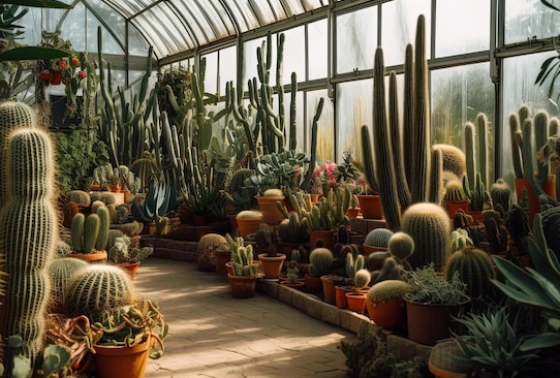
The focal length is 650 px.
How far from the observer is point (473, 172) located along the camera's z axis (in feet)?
20.2

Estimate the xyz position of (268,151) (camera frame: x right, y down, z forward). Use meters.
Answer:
(-0.16, -0.52, 8.83)

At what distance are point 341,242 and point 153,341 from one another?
257cm

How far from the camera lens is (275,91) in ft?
36.2

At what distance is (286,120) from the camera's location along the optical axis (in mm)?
11030

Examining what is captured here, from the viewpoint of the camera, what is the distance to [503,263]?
9.40ft

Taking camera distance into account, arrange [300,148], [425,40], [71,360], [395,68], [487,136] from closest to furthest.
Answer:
[71,360] < [425,40] < [487,136] < [395,68] < [300,148]

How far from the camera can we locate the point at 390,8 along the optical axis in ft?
29.1

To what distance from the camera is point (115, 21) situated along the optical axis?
16.6m

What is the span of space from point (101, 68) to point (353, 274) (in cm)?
796

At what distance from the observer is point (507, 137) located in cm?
705

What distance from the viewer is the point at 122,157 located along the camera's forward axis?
40.8ft

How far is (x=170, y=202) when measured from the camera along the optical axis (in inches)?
351

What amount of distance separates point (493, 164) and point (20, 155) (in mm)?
5548

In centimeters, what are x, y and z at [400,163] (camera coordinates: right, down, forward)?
(102, -21, 549)

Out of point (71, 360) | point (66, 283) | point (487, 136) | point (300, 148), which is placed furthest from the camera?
point (300, 148)

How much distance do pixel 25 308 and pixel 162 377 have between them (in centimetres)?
122

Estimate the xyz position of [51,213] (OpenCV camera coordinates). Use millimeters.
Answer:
(-1064, 113, 2987)

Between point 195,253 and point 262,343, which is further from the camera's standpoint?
point 195,253

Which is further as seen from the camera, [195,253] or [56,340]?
[195,253]

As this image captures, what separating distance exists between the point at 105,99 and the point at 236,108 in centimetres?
328

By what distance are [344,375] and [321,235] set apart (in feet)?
7.98

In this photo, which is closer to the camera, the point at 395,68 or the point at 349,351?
the point at 349,351
